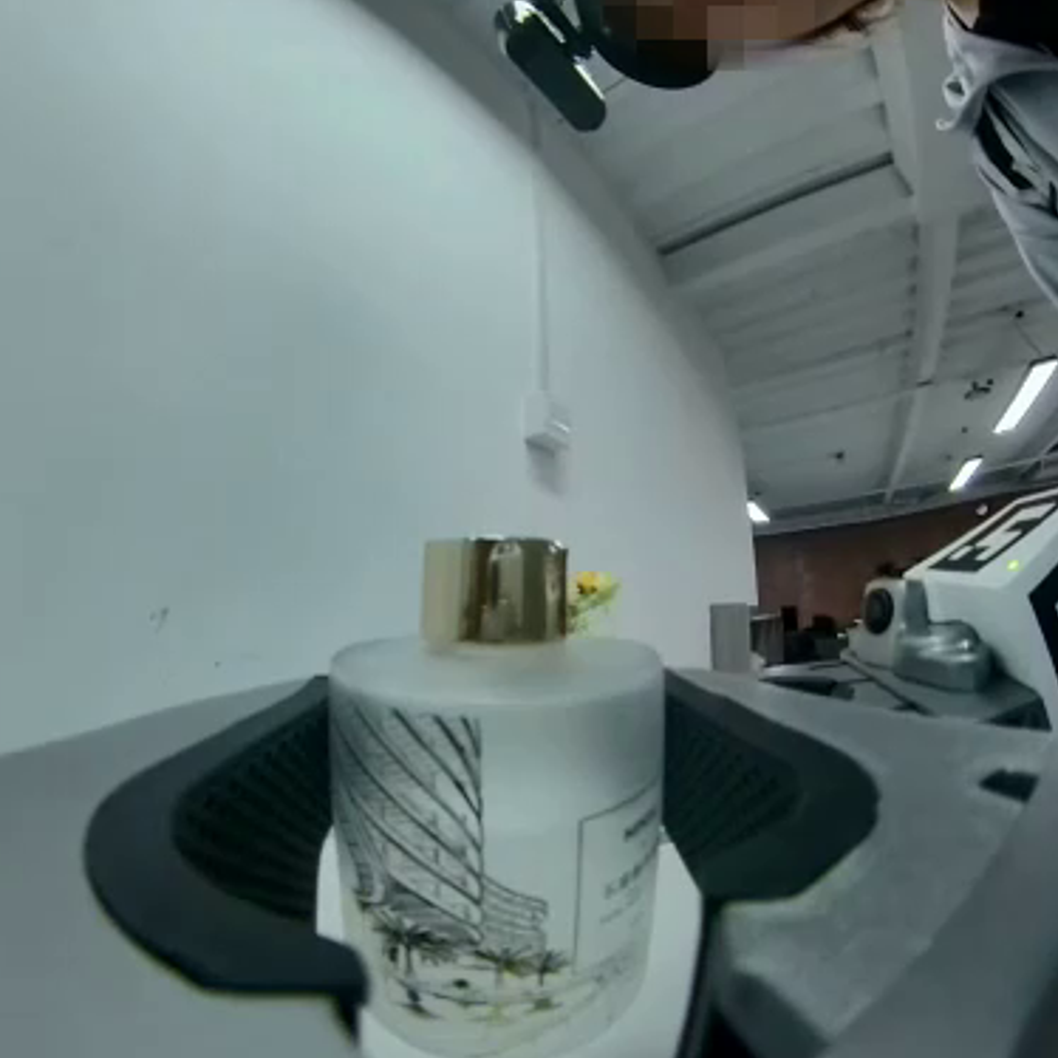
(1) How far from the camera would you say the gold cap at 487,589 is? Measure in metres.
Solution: 0.077
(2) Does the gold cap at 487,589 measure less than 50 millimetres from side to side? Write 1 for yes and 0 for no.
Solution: 1
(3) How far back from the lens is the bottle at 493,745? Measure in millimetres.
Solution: 58
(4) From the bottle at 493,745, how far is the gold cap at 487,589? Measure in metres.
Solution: 0.027
